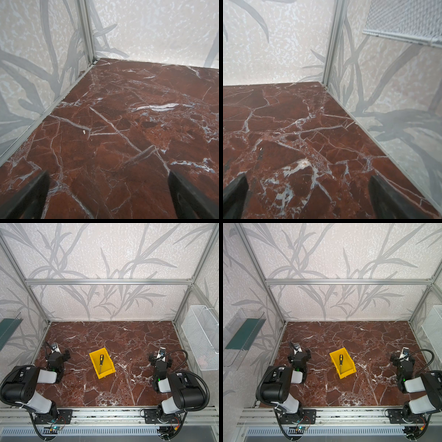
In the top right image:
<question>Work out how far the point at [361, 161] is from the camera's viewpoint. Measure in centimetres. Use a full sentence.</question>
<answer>The image puts the point at [361, 161] at a depth of 25.9 centimetres.</answer>
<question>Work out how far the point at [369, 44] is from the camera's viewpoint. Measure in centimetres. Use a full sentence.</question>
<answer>The image puts the point at [369, 44] at a depth of 38.0 centimetres.</answer>
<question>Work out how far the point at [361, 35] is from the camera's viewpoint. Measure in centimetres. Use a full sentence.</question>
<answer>The image puts the point at [361, 35] at a depth of 39.9 centimetres.</answer>
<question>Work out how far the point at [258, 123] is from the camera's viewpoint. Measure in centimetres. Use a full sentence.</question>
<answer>The image puts the point at [258, 123] at a depth of 26.1 centimetres.</answer>
